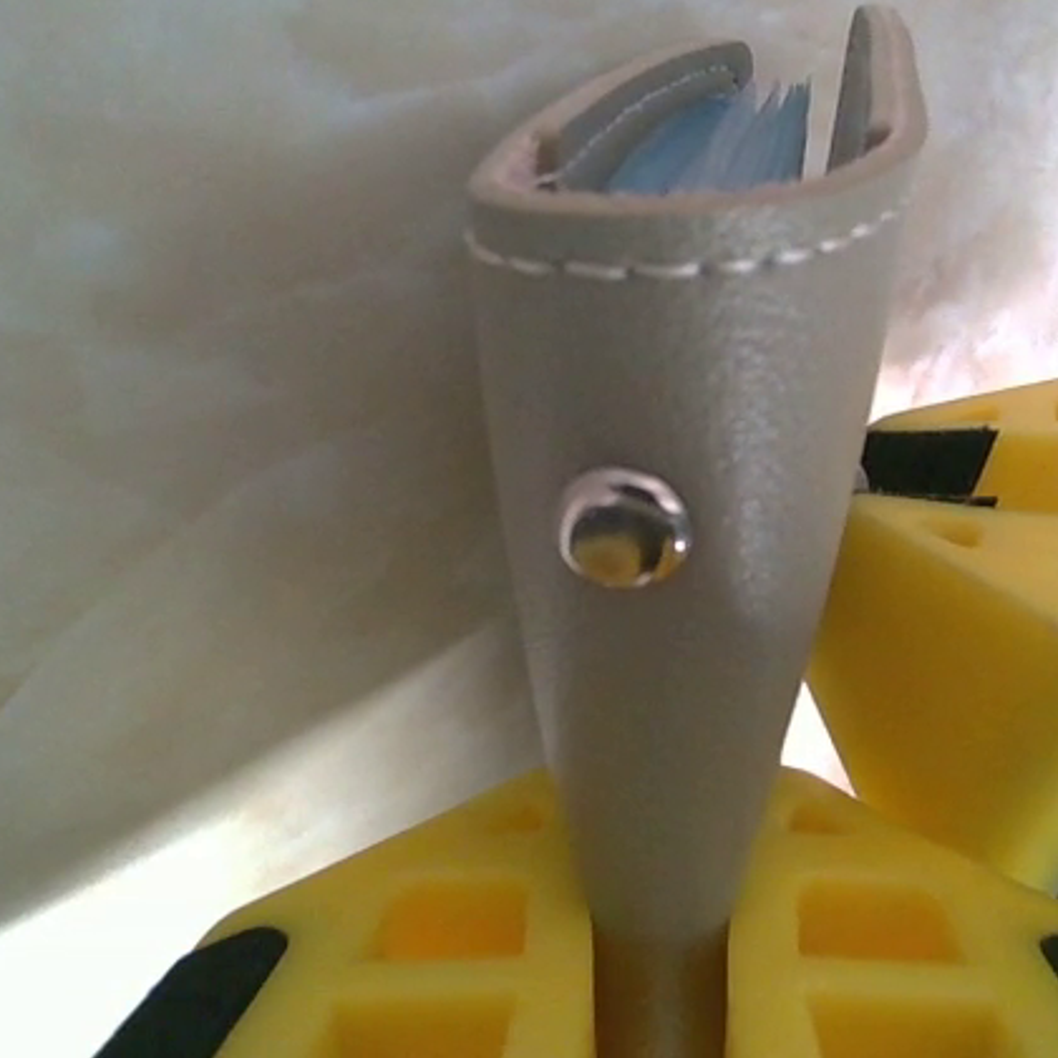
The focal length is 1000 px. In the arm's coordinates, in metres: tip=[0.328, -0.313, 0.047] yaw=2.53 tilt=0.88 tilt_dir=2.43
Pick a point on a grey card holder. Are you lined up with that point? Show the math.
Grey card holder: at (683, 381)
Spot straight below the gripper: (453, 682)
Gap right in the picture ≈ -0.014 m (as if seen from straight overhead; perspective puts the point's pixel right of the landing spot)
Gap up in the picture ≈ 0.056 m
Picture right, in the arm's axes = (cos(yaw), sin(yaw)) = (cos(2.53), sin(2.53)) = (-0.819, 0.574)
Picture up, in the arm's axes = (-sin(yaw), cos(yaw)) = (-0.574, -0.819)
Move = gap right × picture right + gap up × picture up = -0.014 × (-0.819, 0.574) + 0.056 × (-0.574, -0.819) = (-0.021, -0.054) m
New position = tip + move = (0.328, -0.313) + (-0.021, -0.054) = (0.307, -0.367) m
Length of the move = √((-0.021)² + (-0.054)²) = 0.058 m
Lined up (within 0.02 m)? 0.058 ≥ 0.02, so no
